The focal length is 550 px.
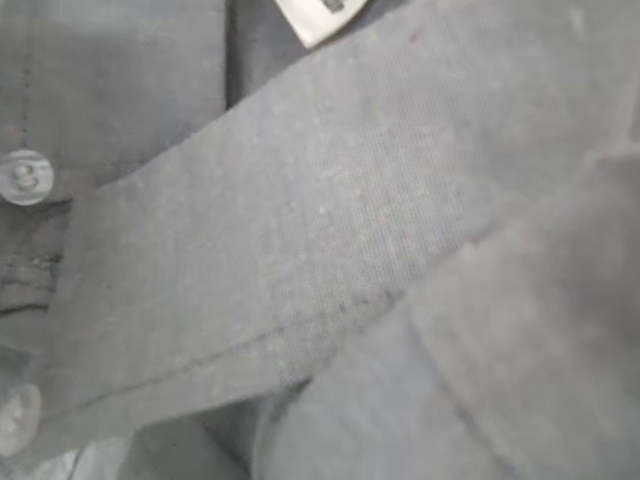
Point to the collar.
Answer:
[313,230]

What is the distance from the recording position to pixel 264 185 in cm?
10.2

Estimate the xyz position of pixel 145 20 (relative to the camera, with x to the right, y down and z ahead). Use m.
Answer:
(-0.038, -0.045, 0.117)

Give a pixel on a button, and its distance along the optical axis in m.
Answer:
[21,175], 0.118 m

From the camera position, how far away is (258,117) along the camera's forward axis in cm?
10.7

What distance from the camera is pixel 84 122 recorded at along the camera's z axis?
4.69 inches

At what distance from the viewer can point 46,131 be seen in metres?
0.118

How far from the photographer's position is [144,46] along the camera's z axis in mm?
118

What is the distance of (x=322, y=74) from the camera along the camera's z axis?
104mm

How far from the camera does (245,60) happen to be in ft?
0.414

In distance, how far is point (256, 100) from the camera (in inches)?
4.26

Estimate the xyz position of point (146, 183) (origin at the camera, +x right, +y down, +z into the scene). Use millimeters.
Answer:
(-36, -11, 115)
